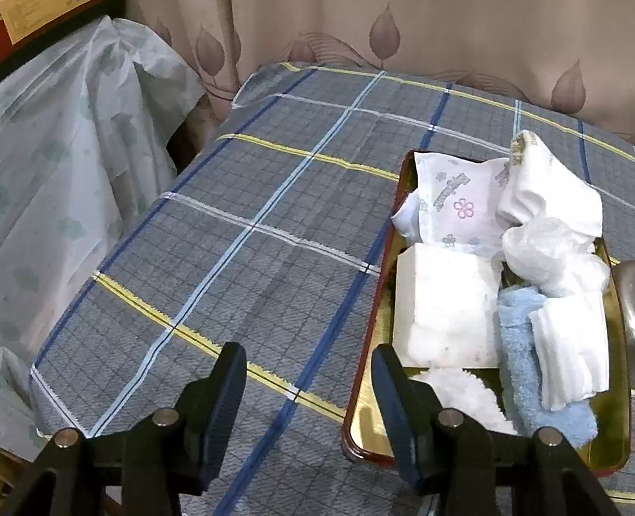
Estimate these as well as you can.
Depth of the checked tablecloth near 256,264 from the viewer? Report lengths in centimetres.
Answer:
26.8cm from the camera.
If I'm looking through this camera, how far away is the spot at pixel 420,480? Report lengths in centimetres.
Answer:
Looks like 6.4cm.
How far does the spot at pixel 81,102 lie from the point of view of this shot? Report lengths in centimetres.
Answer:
50.2cm or so.
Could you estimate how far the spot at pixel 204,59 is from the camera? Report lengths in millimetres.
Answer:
Roughly 472mm from the viewpoint.
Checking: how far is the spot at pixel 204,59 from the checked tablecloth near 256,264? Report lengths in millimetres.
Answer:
Around 407mm.
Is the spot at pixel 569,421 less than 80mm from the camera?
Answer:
no
